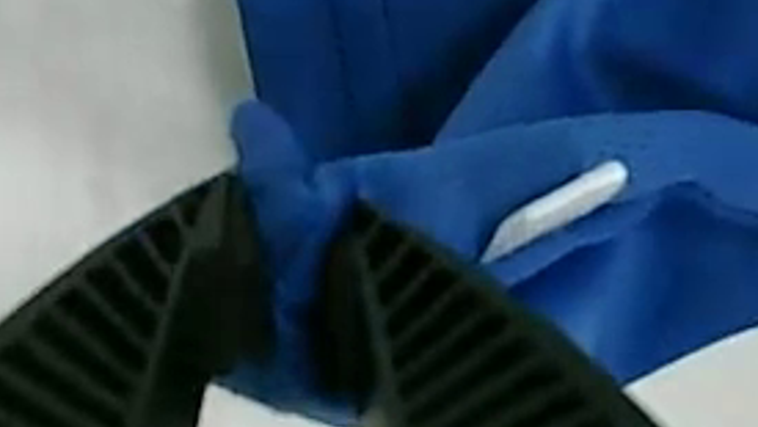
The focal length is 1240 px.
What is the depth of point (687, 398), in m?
0.19
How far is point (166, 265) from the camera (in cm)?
11.7
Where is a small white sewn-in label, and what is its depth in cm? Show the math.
Pixel: (596, 188)
Edges: (485, 248), (626, 172)
Apparent span = √((626 - 485)² + (248 - 172)²) = 160 px
True span ≈ 1.9 cm
Depth = focal length · true span / apparent span = 1240 · 1.9 / 160 = 14.7 cm
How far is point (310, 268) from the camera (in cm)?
13.3
